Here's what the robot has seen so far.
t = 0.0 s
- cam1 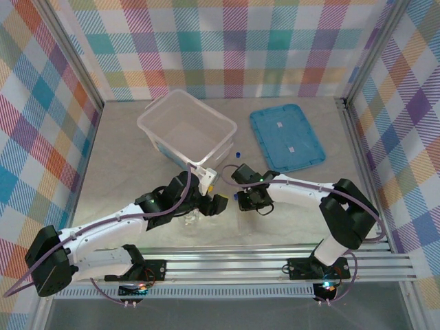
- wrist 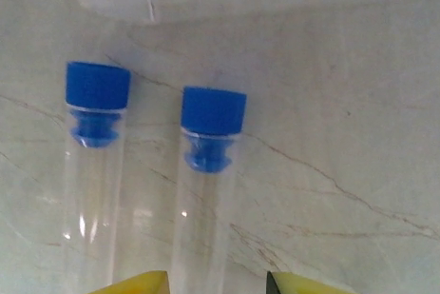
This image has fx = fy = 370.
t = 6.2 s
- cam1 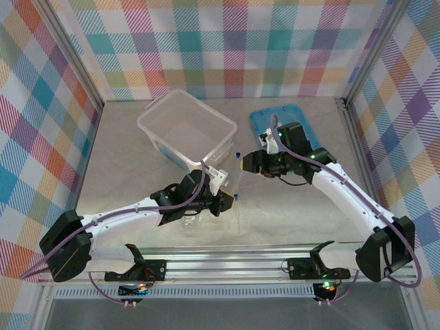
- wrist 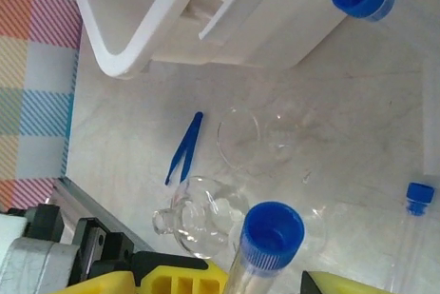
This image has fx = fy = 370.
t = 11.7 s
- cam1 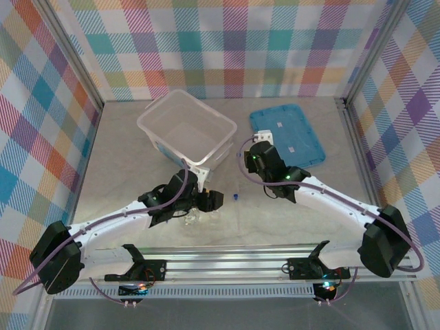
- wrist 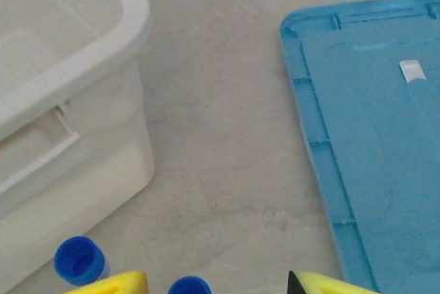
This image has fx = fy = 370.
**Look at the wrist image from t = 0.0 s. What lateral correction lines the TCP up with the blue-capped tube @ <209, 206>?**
0.2 cm to the left

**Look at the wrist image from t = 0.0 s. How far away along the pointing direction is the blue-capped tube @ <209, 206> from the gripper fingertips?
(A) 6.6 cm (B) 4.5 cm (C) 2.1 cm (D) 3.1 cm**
C

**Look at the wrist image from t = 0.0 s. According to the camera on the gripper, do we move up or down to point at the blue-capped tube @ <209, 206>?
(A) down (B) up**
B

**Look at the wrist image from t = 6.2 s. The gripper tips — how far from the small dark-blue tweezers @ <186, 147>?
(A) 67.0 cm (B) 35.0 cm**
B

